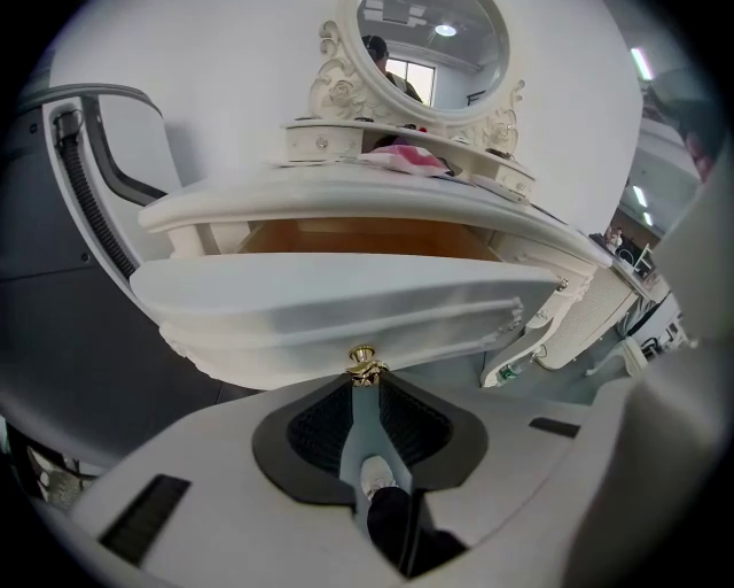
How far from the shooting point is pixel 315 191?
0.128 meters

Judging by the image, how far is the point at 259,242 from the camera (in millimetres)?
179

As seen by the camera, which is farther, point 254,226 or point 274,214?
point 254,226

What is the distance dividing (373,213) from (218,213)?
0.145 meters

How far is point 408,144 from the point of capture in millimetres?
343

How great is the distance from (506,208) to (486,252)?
0.206ft

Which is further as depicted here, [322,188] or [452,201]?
[452,201]

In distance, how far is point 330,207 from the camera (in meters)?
0.136

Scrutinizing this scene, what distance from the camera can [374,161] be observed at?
0.682 ft

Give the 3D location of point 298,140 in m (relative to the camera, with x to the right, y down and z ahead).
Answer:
(-0.145, -0.328, 0.288)

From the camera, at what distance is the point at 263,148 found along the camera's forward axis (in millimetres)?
363

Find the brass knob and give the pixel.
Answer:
(362,365)

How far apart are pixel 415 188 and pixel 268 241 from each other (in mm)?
182

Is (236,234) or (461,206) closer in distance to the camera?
(461,206)

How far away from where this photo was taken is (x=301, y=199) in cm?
12.8

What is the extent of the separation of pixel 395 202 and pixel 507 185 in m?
0.496

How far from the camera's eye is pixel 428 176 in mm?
220

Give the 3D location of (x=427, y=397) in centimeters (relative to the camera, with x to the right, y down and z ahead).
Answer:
(2.7, 4.7, 6.8)
